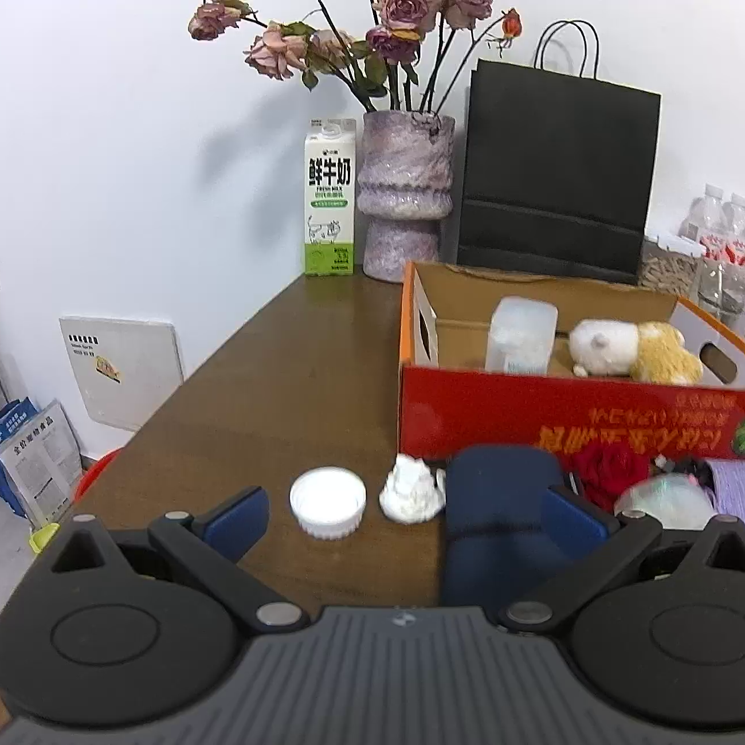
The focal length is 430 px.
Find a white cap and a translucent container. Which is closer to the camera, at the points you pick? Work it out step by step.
White cap: pixel (328, 497), depth ≈ 22.6 cm
Translucent container: pixel (522, 332), depth ≈ 27.5 cm
Compare the depths: 22.6 < 27.5
Answer: white cap
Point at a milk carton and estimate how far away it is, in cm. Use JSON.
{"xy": [330, 138], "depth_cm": 51.9}
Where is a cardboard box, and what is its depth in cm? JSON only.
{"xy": [455, 404], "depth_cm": 24.8}
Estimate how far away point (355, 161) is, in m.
0.549
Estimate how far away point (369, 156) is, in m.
0.511
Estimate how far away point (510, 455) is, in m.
0.239
